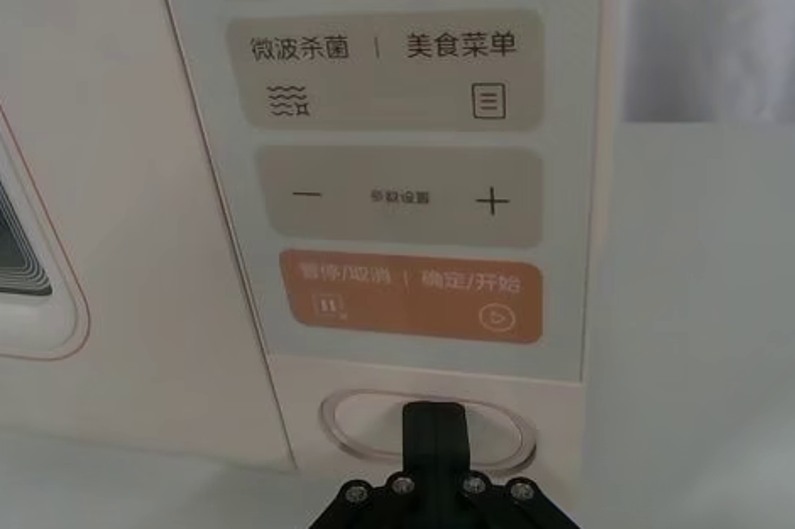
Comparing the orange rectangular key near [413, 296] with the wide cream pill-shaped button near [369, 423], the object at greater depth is the wide cream pill-shaped button.
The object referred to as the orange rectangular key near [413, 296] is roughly 0.059 m long.
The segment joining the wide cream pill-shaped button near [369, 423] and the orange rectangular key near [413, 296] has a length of 0.048 m.
